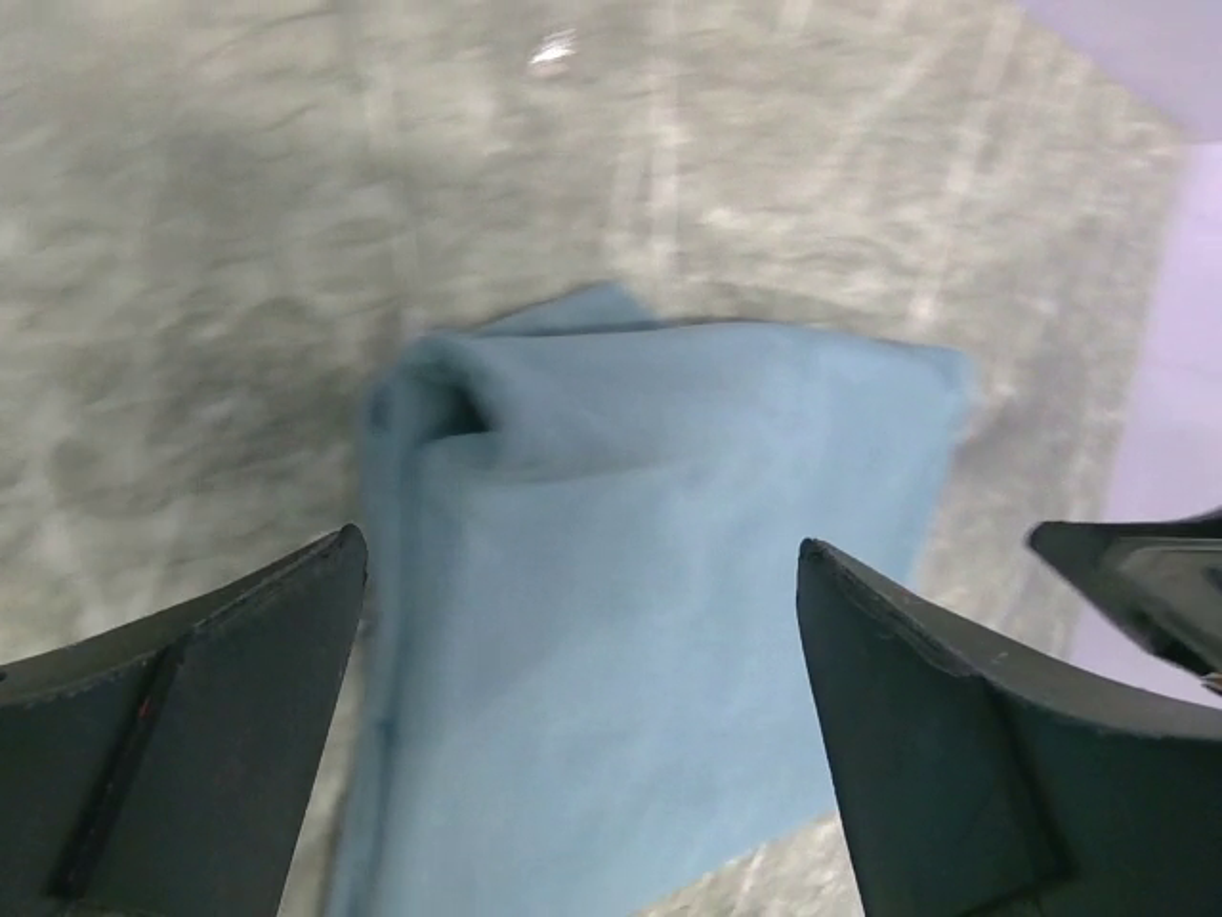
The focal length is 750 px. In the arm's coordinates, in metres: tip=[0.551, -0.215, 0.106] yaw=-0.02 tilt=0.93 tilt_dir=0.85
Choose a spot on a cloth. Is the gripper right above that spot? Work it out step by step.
Cloth: at (569, 669)
Where the gripper would land: (434, 490)
Gap right in the picture ≈ 0.043 m
Gap up in the picture ≈ -0.066 m
Picture right, in the arm's axes = (cos(yaw), sin(yaw)) = (cos(-0.02), sin(-0.02)) = (1.000, -0.020)
Picture up, in the arm's axes = (-sin(yaw), cos(yaw)) = (0.020, 1.000)
Move = gap right * picture right + gap up * picture up = 0.043 * (1.000, -0.020) + (-0.066) * (0.020, 1.000) = (0.042, -0.067) m
New position = tip + move = (0.551, -0.215) + (0.042, -0.067) = (0.593, -0.282) m
Length of the move = sqrt(0.042^2 + (-0.067)^2) = 0.079 m
Lined up (within 0.02 m)? 0.079 >= 0.02, so no
